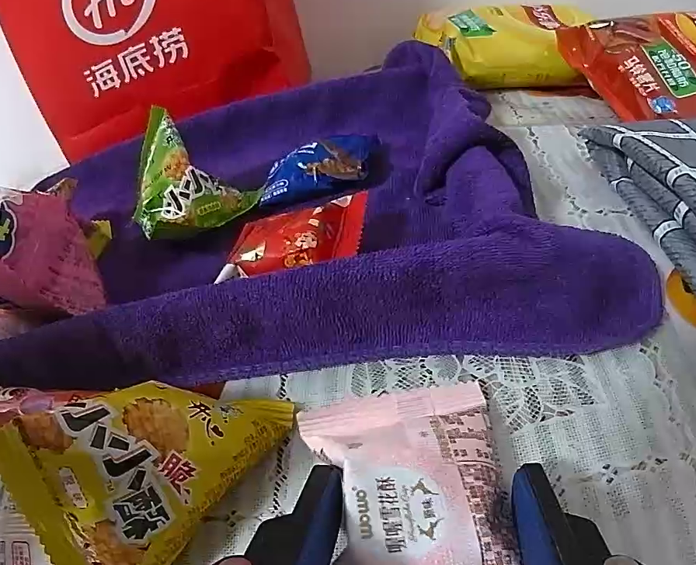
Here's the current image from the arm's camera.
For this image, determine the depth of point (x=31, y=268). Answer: 6.7 inches.
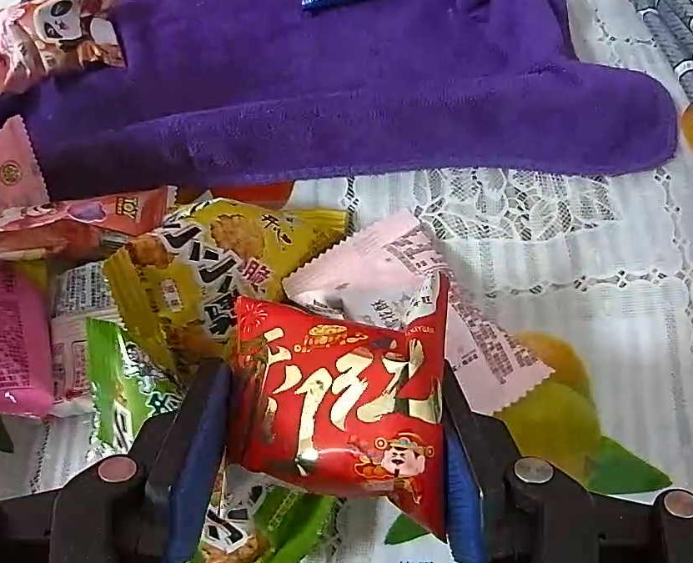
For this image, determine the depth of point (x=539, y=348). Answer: 6.1 inches.
